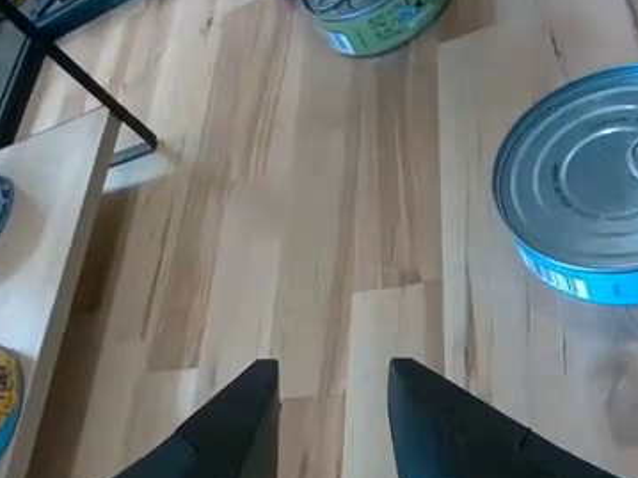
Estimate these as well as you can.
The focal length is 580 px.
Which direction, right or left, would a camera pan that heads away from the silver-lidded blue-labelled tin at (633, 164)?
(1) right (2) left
2
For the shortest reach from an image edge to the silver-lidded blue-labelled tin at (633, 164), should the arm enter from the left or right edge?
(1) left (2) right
2
